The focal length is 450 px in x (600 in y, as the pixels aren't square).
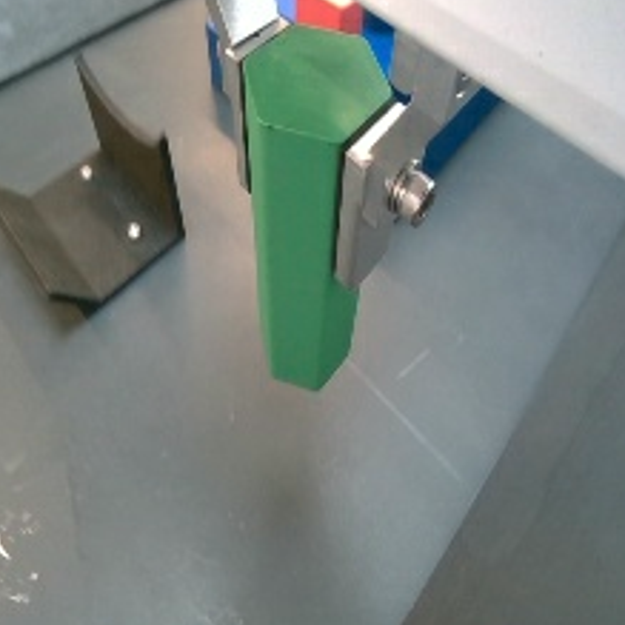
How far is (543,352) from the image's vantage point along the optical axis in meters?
0.32

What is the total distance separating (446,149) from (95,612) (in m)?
0.36

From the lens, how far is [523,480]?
24.7 cm

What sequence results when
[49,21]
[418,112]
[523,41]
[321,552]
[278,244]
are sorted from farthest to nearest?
[49,21] > [321,552] > [278,244] > [418,112] > [523,41]

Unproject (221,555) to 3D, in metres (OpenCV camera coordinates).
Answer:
(-0.050, 0.100, 0.245)

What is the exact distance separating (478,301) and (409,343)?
0.06 m

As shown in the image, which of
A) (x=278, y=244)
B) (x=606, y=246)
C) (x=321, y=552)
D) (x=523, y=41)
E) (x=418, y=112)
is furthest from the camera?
(x=606, y=246)

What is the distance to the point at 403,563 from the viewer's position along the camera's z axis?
24.8cm

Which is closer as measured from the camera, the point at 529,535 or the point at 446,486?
the point at 529,535

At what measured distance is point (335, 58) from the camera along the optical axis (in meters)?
0.12

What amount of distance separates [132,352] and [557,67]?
11.43 inches

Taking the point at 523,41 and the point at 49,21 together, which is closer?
the point at 523,41

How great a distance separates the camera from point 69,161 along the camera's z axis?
39.3 cm

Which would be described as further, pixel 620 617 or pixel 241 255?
pixel 241 255

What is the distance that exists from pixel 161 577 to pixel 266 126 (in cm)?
20.6

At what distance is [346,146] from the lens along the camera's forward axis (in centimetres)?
10.8

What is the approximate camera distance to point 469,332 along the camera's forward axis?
0.32 m

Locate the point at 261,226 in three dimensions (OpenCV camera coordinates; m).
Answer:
(-0.015, -0.019, 0.132)

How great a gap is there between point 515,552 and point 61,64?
0.54m

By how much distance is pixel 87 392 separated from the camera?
287 millimetres

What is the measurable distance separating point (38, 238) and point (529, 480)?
1.134 ft

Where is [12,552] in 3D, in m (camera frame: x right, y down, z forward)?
(-0.167, 0.100, 0.240)

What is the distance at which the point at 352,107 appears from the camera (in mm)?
112
